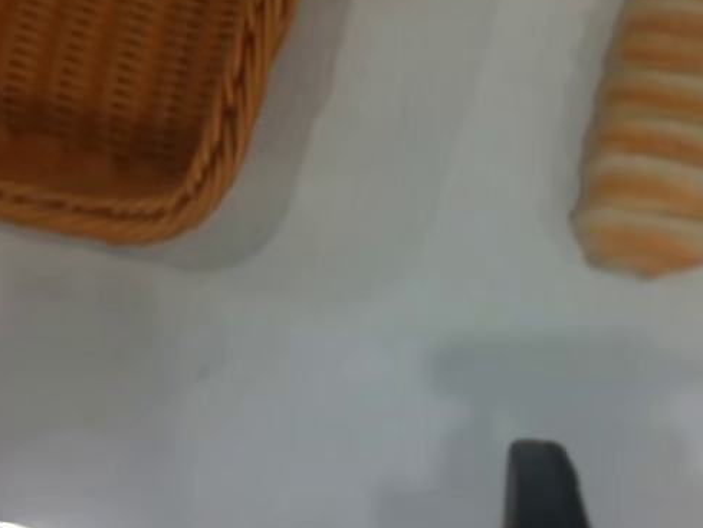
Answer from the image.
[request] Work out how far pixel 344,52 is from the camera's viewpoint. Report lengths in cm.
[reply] 39.4
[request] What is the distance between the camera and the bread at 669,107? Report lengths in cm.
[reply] 34.2
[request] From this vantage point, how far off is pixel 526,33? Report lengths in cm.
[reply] 39.0
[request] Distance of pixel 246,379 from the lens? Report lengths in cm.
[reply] 37.9
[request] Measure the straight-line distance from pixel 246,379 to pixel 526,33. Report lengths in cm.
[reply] 19.6
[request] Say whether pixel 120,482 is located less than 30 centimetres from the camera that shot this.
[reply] no
